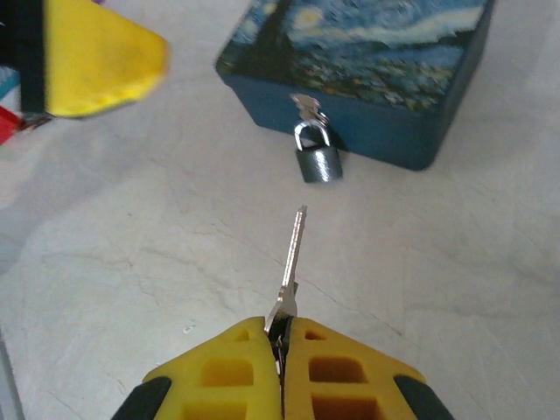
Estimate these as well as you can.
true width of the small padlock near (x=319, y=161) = 2.9 cm.
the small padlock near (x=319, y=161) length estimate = 4.9 cm.
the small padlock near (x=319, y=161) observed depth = 26.1 cm.
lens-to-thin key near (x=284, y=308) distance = 8.9 cm.
